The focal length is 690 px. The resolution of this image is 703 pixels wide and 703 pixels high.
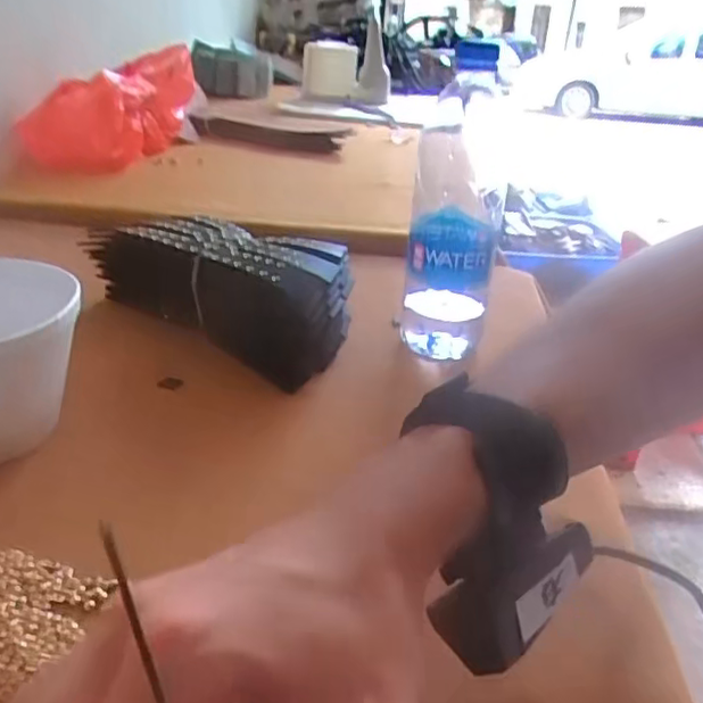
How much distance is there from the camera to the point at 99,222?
2.574 ft

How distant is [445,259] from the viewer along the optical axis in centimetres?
49.1

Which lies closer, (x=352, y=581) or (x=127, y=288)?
(x=352, y=581)

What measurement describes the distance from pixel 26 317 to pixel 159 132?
0.735 m

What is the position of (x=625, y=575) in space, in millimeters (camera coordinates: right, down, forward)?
(121, 99, 307)

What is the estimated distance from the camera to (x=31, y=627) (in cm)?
27.8

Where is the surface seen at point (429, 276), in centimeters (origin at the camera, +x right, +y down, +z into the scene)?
(5.7, -5.5, 50.8)

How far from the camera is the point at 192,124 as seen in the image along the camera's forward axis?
1.215 meters

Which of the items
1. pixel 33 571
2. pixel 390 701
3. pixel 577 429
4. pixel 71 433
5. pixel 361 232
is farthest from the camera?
pixel 361 232

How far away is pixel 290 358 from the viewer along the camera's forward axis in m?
0.485

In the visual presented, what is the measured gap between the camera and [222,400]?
458 mm

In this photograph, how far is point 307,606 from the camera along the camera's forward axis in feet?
0.588

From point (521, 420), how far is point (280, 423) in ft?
0.739

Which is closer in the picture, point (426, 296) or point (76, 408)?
point (76, 408)

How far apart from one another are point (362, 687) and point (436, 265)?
1.181 feet

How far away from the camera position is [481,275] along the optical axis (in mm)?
495

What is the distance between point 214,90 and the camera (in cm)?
180.6

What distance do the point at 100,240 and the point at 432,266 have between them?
10.36 inches

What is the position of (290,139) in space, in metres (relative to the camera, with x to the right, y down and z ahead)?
(-0.103, -0.358, 1.171)

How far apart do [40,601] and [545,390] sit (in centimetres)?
22.5

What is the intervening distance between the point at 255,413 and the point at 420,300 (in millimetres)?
165

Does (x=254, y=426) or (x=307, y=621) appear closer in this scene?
(x=307, y=621)

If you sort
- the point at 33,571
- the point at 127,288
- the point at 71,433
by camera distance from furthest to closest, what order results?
the point at 127,288
the point at 71,433
the point at 33,571
